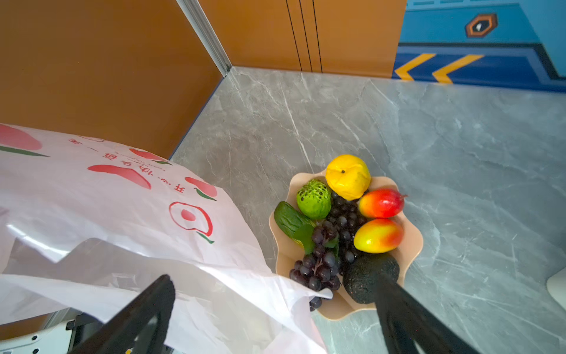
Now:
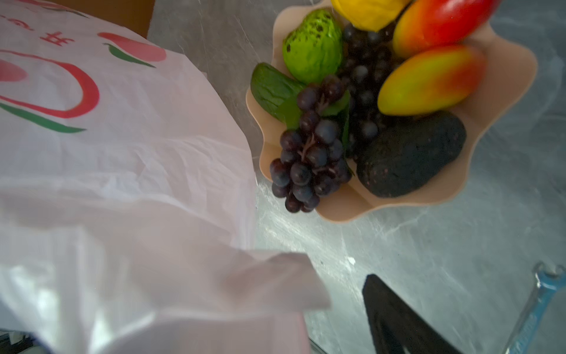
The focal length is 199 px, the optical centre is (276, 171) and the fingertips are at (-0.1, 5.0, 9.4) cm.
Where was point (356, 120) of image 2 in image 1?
[340, 248]
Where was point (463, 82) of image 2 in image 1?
[394, 240]
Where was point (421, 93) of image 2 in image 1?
[375, 243]
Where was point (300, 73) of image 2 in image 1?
[307, 213]
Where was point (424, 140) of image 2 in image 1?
[379, 269]
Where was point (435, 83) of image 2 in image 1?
[382, 239]
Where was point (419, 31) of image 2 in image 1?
[371, 209]
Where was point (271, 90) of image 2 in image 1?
[289, 220]
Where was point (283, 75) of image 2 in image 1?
[296, 211]
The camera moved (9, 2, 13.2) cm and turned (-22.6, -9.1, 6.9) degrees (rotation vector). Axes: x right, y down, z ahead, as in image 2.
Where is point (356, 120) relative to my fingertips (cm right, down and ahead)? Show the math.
In image 1: (340, 248)
Lens distortion: small, but non-square pixels can throw off triangulation
Estimated depth ≈ 20.8 cm
Right of the camera ≈ 8.4 cm
Down from the camera ≈ -5.0 cm
From the fingertips = (right, down, depth) - fingertips = (8.4, -5.0, 20.8) - (-0.1, 5.0, 9.4) = (8.5, -10.0, 11.4) cm
Between the fingers? no
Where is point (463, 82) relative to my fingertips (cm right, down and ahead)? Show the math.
In image 1: (394, 240)
Lens distortion: small, but non-square pixels can throw off triangulation
Estimated depth ≈ 14.8 cm
Right of the camera ≈ 14.0 cm
Down from the camera ≈ -6.2 cm
From the fingertips = (right, down, depth) - fingertips = (14.0, -6.2, 14.8) - (-0.1, 5.0, 9.4) = (14.1, -11.2, 5.4) cm
Between the fingers? no
